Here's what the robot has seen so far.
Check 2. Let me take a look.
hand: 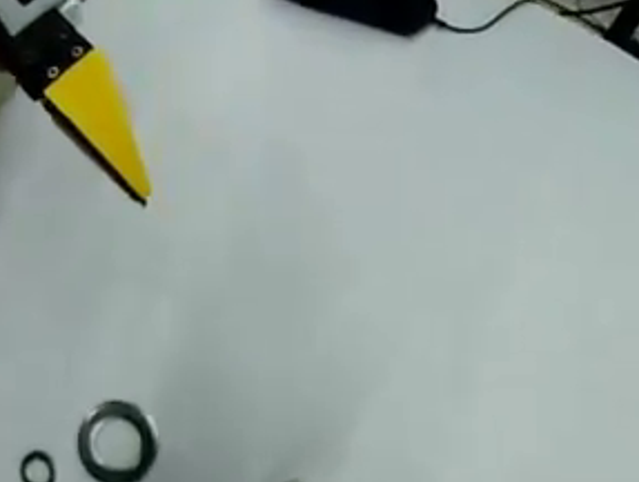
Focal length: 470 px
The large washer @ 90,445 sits 163 mm from the camera.
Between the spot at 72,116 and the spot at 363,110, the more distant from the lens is the spot at 363,110.
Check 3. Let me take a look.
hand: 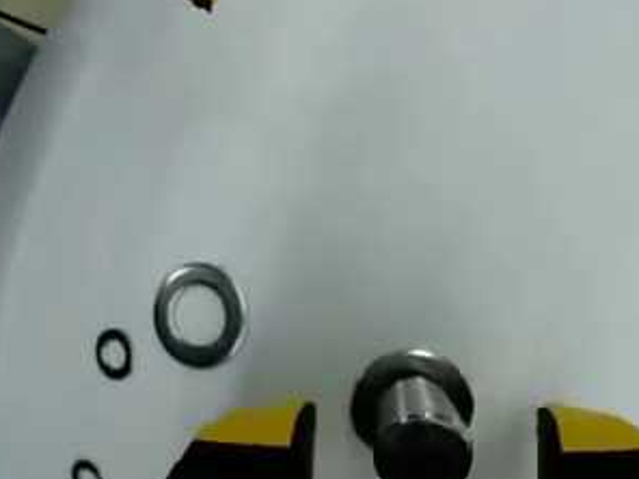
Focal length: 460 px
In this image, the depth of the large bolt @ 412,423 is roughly 74 mm.
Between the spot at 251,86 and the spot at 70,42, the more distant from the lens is the spot at 70,42.
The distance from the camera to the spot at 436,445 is 72 mm.
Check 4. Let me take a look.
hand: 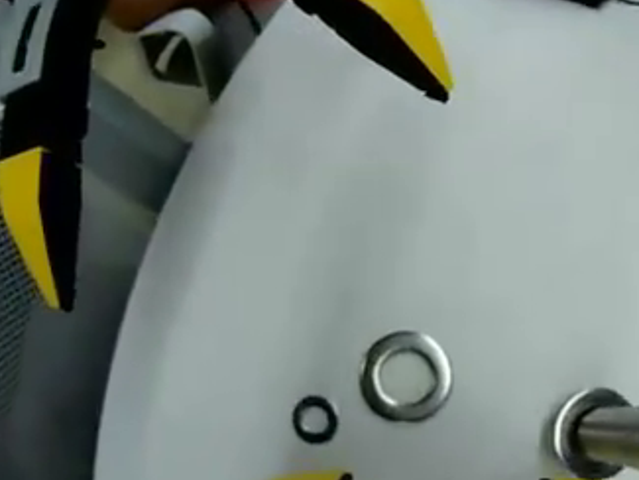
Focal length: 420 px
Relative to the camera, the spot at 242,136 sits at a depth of 223 mm.
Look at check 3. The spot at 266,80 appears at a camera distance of 165 mm.
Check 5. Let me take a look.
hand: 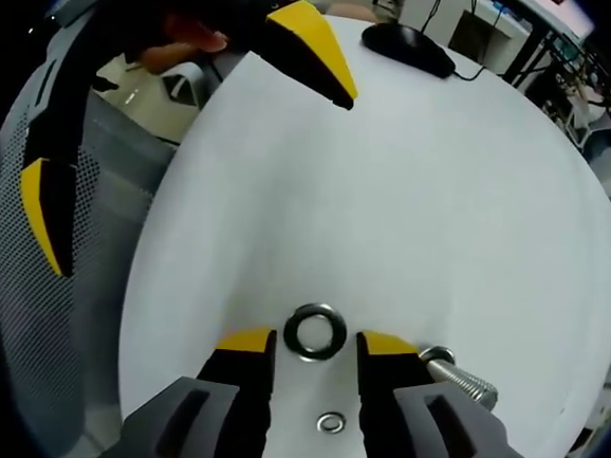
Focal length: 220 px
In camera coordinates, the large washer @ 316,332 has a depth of 120 mm.
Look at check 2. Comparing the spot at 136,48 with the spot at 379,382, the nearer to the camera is the spot at 379,382.
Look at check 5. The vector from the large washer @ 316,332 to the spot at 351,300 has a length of 28 mm.
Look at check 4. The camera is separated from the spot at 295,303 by 177 mm.
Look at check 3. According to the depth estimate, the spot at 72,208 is 171 mm from the camera.
